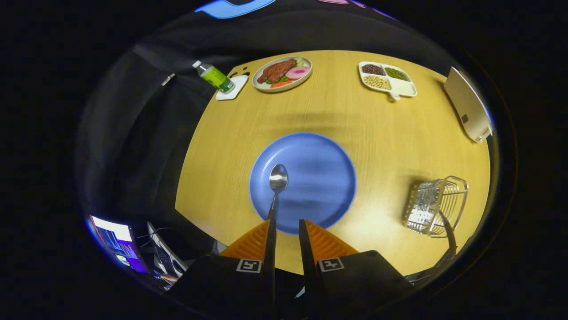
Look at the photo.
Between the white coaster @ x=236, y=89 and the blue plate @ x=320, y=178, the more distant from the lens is the white coaster.
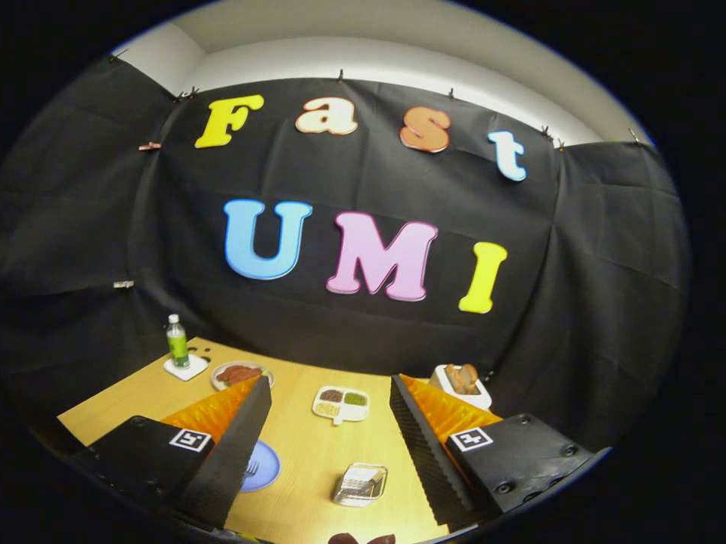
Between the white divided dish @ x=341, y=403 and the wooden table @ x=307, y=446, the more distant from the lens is the white divided dish.
